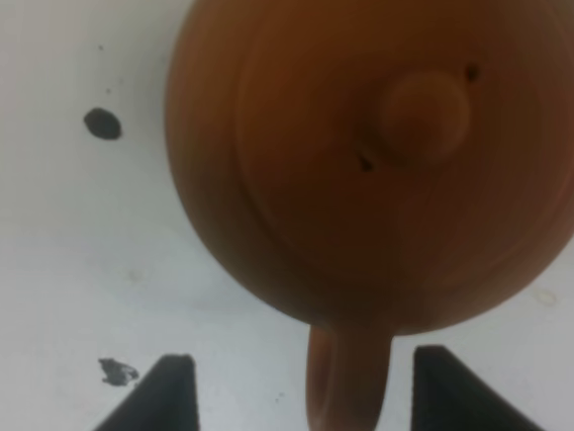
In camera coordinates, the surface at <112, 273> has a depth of 18 cm.
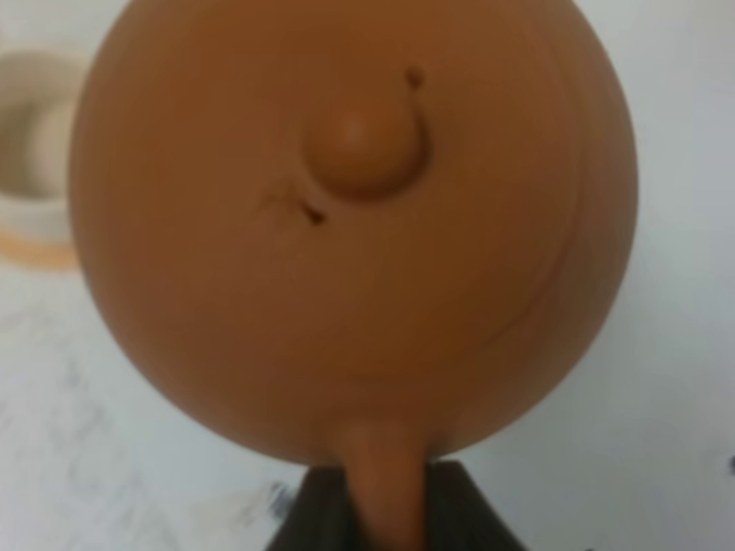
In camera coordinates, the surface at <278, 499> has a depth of 27 cm.
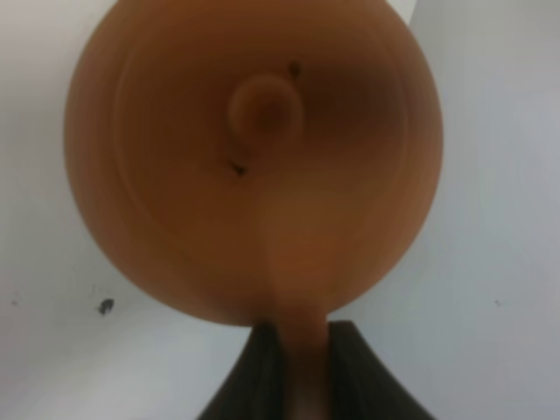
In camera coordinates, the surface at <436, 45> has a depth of 35 cm.
